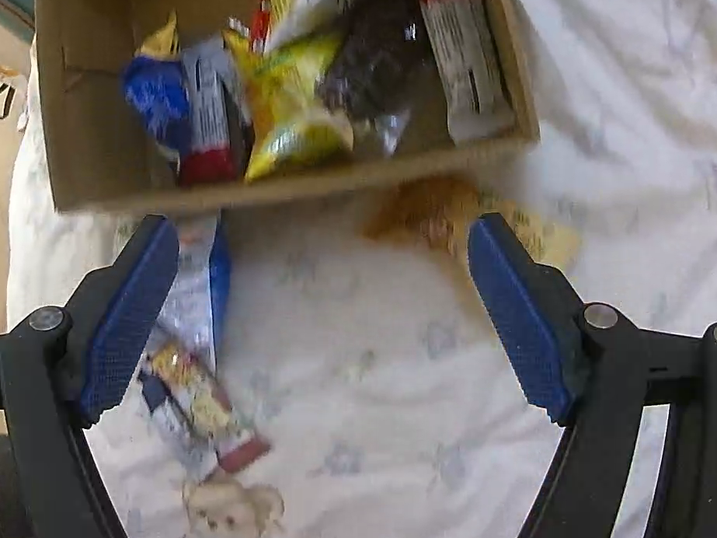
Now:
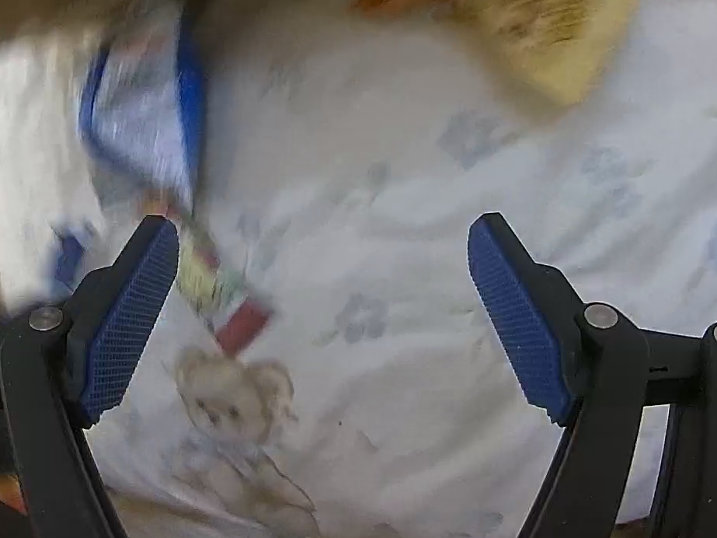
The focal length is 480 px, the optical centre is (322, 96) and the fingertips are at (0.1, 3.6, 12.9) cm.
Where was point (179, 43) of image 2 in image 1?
[215, 240]
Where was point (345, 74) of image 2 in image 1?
[348, 280]
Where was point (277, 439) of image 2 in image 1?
out of view
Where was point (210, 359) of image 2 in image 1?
[215, 479]
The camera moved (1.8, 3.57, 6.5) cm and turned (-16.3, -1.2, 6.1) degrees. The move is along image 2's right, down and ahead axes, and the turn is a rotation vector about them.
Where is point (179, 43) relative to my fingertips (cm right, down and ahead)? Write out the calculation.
Same point in image 1: (215, 240)
Lens distortion: too large to triangulate
Depth ≈ 22.8 cm
Right of the camera ≈ -7.0 cm
Down from the camera ≈ -2.6 cm
From the fingertips = (right, down, depth) - fingertips = (-7.0, -2.6, 22.8) - (0.1, 3.6, 12.9) = (-7.1, -6.2, 9.9) cm
Between the fingers? no
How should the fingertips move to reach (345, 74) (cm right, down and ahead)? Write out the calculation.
Same point in image 1: (348, 280)
Lens distortion: too large to triangulate
Depth ≈ 21.4 cm
Right of the camera = (x - centre x) · depth / focal length = (345 - 322) · 21.4 / 480 = 1.0 cm
Down from the camera = (y - centre y) · depth / focal length = (74 - 96) · 21.4 / 480 = -1.0 cm
From the fingertips = (right, down, depth) - fingertips = (1.0, -1.0, 21.4) - (0.1, 3.6, 12.9) = (0.9, -4.6, 8.5) cm
Between the fingers? no
